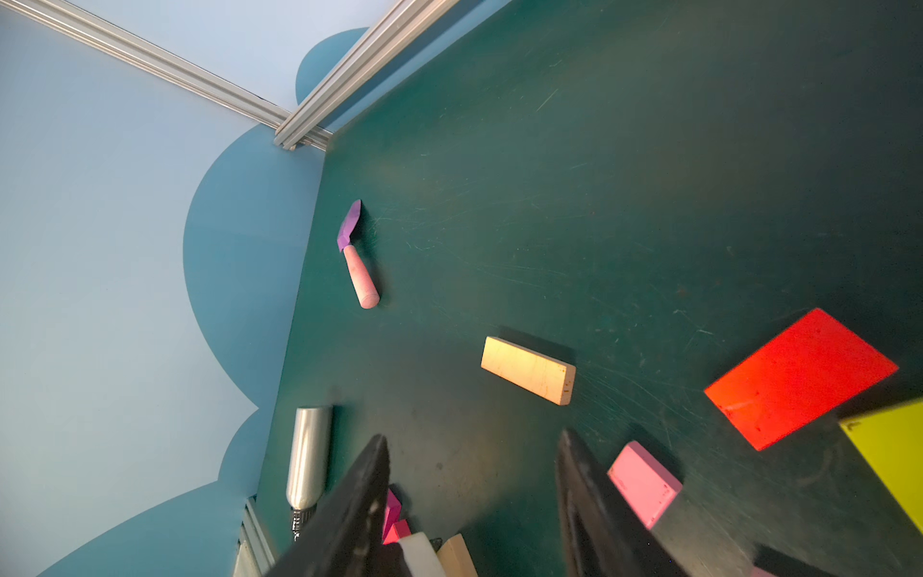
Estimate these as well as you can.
Give me the fingertip distance to the red block at pixel <798, 375>. Use cm.
16 cm
